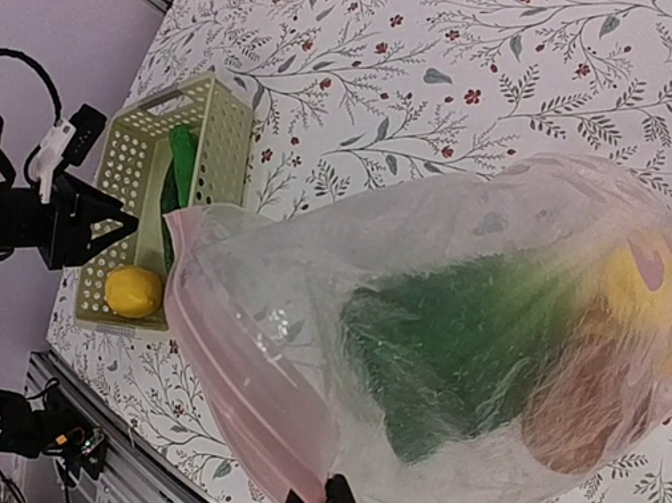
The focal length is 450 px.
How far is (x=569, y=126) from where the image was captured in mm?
340

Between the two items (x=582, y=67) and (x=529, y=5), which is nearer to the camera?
(x=582, y=67)

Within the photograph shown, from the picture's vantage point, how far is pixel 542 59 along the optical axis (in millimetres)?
364

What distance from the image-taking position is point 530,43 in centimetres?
37.2

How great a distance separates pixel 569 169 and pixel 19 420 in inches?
27.10

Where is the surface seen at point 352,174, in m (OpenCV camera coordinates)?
(0.016, -0.075, 0.437)

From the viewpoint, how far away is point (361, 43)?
1.550 ft

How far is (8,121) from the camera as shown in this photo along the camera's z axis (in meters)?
0.594

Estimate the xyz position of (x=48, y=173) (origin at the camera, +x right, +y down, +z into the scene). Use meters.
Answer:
(-0.256, -0.072, 0.345)

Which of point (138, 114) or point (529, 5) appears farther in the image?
point (138, 114)

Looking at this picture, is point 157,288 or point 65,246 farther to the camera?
point 157,288

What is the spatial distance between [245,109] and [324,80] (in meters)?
0.102

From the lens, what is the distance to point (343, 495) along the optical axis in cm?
8.0

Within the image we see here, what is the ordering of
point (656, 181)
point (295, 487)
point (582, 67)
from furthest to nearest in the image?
point (582, 67) > point (656, 181) > point (295, 487)

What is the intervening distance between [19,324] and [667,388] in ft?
3.004

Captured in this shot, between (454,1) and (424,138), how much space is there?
0.553ft

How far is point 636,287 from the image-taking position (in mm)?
252

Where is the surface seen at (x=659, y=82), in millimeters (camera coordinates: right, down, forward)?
(279, -145, 303)

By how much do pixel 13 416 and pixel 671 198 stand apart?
75.9 cm

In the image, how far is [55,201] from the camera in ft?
1.140

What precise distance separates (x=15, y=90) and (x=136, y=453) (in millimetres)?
607

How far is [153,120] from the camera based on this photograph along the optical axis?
0.564 m

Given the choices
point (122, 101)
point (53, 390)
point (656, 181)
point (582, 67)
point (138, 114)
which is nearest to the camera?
point (656, 181)
